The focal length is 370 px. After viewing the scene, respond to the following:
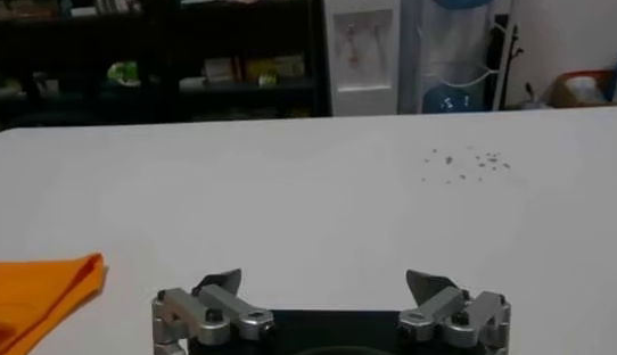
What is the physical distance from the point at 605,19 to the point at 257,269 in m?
2.137

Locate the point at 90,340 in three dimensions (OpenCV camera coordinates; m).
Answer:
(-0.191, 0.143, 0.319)

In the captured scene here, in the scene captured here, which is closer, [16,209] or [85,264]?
[85,264]

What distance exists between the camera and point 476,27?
181.4cm

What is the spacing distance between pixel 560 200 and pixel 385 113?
133.4 centimetres

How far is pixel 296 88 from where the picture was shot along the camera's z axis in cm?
178.1

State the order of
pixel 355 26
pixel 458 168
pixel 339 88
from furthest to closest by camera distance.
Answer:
pixel 339 88 > pixel 355 26 > pixel 458 168

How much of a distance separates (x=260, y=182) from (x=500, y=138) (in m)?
0.347

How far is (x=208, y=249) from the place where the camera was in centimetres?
40.2

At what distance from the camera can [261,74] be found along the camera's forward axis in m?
1.915

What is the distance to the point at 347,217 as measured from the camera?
42.3 centimetres

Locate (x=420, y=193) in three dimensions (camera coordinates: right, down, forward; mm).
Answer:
(134, 20, 446)

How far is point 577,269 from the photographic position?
0.332m

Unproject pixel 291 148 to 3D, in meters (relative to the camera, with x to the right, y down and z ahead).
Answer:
(-0.025, -0.044, 0.572)

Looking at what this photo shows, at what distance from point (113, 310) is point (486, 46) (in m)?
1.965

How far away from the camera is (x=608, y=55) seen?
1.812 m

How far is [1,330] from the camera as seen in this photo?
0.326 m

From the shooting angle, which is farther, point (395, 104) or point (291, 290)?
point (395, 104)

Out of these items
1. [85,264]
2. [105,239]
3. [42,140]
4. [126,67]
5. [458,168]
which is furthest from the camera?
[126,67]

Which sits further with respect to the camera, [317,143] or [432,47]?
[432,47]

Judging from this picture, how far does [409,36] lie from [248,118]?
36.44 inches

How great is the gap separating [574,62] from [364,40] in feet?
3.647

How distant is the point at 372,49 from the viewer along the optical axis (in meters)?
1.587
